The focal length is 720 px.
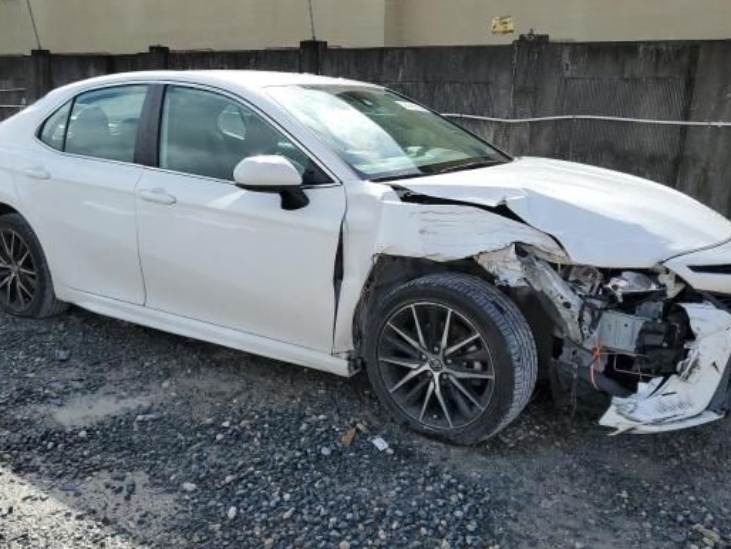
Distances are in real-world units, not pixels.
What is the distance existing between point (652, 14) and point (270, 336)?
10.2m

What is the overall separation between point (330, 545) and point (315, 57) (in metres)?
8.58

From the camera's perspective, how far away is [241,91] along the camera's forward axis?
12.2 feet

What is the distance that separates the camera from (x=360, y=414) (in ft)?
11.6

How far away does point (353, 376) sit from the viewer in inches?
150

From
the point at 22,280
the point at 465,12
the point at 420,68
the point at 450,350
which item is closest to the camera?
the point at 450,350

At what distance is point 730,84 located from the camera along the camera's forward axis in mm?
7428

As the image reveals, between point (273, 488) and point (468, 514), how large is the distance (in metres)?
0.79

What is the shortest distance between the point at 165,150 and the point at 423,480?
2.21m

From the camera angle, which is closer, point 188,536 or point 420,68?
point 188,536

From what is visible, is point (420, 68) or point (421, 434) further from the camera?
point (420, 68)

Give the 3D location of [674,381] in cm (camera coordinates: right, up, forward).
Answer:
(121, -42, 287)

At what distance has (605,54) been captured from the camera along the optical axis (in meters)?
7.98

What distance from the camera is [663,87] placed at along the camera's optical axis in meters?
7.79

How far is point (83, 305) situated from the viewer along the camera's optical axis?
14.2ft

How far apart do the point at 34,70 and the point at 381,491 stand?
1251cm

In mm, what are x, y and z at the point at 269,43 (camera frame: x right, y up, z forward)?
(-1991, 4791, 14873)

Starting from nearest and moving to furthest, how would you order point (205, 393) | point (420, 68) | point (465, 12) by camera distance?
point (205, 393) → point (420, 68) → point (465, 12)

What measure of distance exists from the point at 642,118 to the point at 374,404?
573 centimetres

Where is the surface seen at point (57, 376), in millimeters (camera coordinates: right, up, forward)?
(-1706, -563, 3971)

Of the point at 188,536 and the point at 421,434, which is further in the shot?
the point at 421,434

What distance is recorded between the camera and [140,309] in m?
4.05

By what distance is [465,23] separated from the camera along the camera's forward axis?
1290 centimetres
